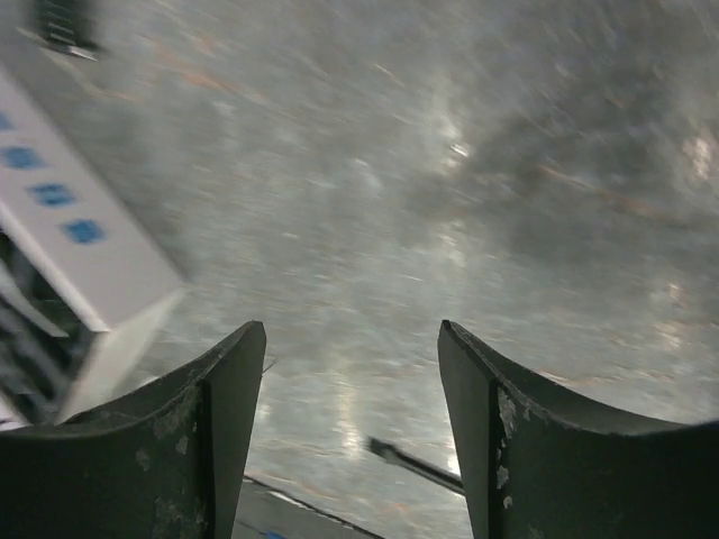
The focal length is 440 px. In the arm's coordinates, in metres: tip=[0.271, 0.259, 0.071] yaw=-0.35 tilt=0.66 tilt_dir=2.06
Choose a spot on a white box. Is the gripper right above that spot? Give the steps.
White box: at (88, 286)
Where the gripper would land: (418, 267)
Offset right in the image ≈ -0.172 m
Offset up in the image ≈ -0.029 m
Image right, in the arm's axes = (cos(yaw), sin(yaw)) = (cos(-0.35), sin(-0.35)) = (0.939, -0.343)
Image up, in the arm's axes = (-sin(yaw), cos(yaw)) = (0.343, 0.939)
Move = offset right · image right + offset up · image up = -0.172 · (0.939, -0.343) + (-0.029) · (0.343, 0.939) = (-0.171, 0.032) m
New position = tip + move = (0.271, 0.259) + (-0.171, 0.032) = (0.100, 0.291) m
Length of the move = √((-0.171)² + 0.032²) = 0.174 m
Lined up (within 0.02 m)? 0.174 ≥ 0.02, so no
